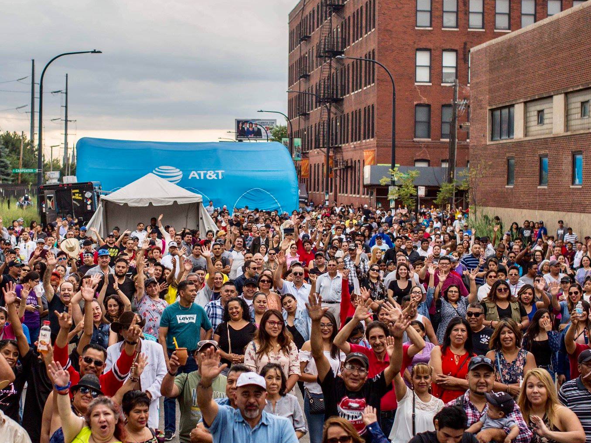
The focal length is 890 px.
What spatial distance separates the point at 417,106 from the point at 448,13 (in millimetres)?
6042

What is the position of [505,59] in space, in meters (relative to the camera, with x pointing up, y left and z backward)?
(6.91, -8.94, -38.38)

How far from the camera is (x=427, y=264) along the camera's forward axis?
1466 centimetres

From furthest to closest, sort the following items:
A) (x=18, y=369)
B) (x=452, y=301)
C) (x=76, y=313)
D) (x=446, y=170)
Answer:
(x=446, y=170) → (x=452, y=301) → (x=76, y=313) → (x=18, y=369)

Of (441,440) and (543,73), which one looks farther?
(543,73)

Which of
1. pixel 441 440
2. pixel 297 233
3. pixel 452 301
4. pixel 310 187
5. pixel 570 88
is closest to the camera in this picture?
pixel 441 440

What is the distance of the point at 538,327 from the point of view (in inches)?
385

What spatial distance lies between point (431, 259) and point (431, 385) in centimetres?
757

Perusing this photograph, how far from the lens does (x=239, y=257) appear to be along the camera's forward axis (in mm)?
16944

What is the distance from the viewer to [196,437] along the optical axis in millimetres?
5932

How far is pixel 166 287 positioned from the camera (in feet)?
40.1

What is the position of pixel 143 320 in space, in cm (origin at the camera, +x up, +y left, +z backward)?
(-110, 169, -980)

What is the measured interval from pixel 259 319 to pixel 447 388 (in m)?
2.17

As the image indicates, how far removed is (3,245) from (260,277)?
9187mm

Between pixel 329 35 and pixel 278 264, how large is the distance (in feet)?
189

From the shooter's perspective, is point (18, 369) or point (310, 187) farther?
point (310, 187)

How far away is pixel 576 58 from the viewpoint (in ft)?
105

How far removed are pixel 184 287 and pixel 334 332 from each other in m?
1.90

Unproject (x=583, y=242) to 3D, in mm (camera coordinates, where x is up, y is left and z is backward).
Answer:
(-630, -8877, -28130)

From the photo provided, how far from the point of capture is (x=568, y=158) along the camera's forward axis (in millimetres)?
33054

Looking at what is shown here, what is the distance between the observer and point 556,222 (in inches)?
1333

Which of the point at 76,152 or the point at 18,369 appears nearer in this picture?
the point at 18,369

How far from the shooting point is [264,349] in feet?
25.4
